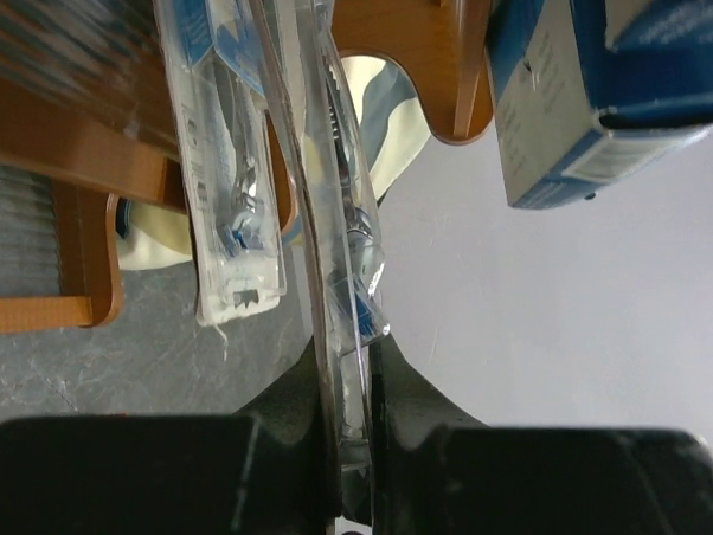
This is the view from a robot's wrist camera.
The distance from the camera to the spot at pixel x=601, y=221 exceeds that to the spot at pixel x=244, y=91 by 27.5 in.
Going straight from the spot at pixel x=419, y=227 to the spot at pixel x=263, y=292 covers 29.6 in.
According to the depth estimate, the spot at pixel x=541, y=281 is 37.5 in from the camera.
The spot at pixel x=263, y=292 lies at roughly 10.2 in from the camera.
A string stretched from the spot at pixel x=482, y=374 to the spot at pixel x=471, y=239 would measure 11.1 in.
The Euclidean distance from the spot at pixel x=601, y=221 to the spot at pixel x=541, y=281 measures 6.6 in.
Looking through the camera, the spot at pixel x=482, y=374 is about 37.9 in away.
